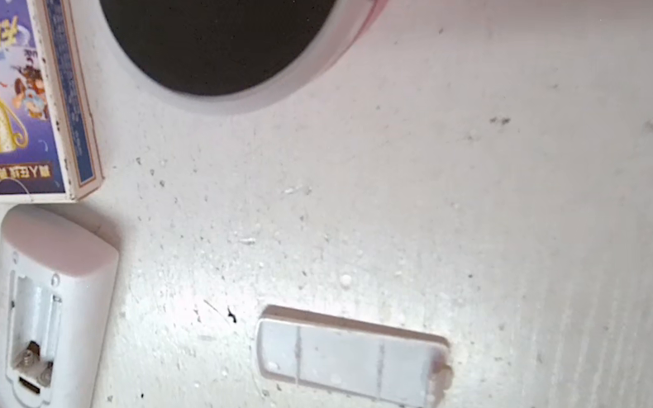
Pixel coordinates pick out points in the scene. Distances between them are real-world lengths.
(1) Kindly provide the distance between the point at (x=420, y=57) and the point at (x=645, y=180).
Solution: 2.3 in
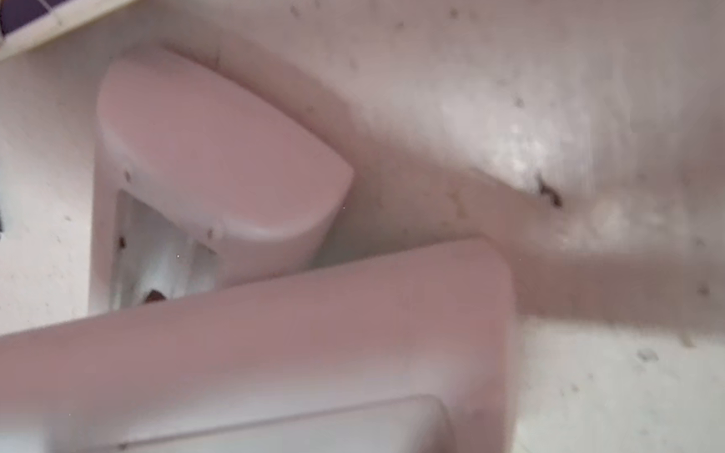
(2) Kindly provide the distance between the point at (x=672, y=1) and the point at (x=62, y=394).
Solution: 3.8 in
